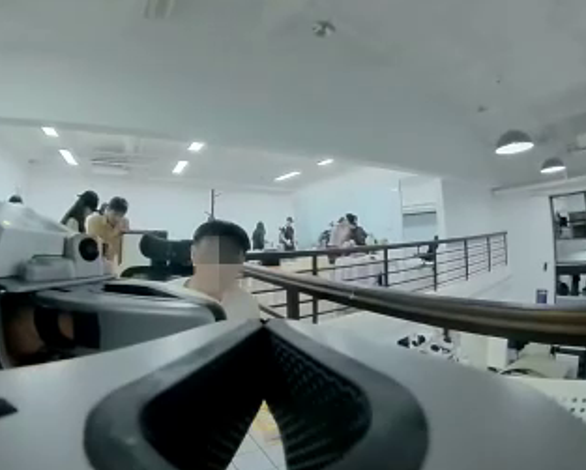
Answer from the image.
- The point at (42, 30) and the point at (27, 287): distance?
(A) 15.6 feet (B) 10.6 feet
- B
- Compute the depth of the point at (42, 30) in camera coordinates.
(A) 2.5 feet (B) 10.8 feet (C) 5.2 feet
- C
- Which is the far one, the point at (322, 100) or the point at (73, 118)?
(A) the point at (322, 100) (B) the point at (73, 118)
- A
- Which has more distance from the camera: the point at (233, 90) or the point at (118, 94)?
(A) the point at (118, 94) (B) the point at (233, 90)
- B
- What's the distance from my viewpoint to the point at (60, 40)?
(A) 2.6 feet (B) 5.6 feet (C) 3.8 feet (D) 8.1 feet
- B
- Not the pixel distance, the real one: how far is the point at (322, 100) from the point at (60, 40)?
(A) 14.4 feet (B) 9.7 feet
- B
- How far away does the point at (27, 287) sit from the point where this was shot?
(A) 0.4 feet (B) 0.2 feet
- A
